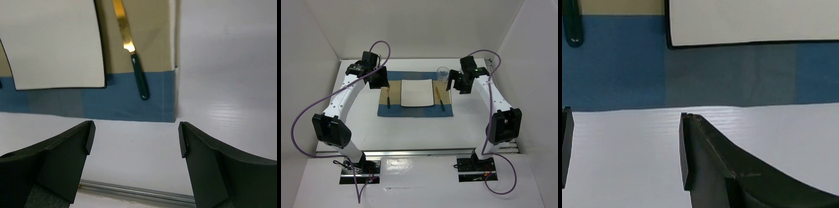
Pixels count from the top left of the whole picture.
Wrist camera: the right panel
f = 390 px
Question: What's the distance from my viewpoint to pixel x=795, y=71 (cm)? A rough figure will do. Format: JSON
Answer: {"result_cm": 41}

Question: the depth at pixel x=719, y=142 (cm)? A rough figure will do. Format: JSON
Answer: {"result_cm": 11}

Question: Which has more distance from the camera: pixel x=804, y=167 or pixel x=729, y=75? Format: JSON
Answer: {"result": "pixel x=804, y=167"}

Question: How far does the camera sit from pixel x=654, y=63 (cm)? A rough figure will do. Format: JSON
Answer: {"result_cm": 35}

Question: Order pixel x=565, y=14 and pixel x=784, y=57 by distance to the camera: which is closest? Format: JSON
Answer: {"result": "pixel x=565, y=14"}

